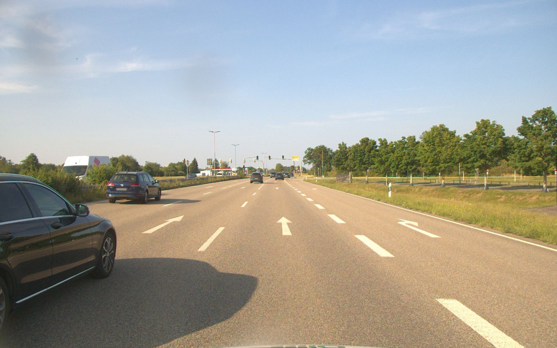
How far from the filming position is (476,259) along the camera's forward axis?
8445 millimetres

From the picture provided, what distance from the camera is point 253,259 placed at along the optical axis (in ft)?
27.1

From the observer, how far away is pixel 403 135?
74700 millimetres

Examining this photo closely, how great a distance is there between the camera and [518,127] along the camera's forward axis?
4762 centimetres

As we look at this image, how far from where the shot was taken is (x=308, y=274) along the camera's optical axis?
23.3 feet

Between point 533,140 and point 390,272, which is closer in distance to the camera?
point 390,272

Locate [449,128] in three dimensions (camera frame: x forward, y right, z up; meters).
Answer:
(63.90, 22.70, 5.54)

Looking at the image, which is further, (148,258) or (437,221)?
(437,221)

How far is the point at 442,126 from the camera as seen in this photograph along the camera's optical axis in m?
64.5

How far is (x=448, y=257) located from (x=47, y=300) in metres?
6.69

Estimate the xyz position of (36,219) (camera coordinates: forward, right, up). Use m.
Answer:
(4.42, -2.32, -0.43)

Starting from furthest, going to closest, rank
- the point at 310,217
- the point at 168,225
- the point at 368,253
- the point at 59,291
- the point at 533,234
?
1. the point at 310,217
2. the point at 168,225
3. the point at 533,234
4. the point at 368,253
5. the point at 59,291

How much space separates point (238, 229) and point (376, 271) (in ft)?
18.8

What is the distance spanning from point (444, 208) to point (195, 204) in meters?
11.1

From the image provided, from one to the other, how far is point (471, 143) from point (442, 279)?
51.2 m

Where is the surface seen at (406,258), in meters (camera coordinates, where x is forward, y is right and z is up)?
(8.39, 2.22, -1.49)

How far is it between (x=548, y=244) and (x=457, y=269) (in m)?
4.15

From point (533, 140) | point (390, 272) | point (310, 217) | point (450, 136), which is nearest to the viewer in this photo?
point (390, 272)

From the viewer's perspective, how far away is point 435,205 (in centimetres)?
1982

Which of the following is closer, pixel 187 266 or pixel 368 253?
pixel 187 266

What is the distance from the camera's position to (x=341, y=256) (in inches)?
333

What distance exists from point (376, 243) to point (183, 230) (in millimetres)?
5031

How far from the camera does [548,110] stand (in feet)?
153
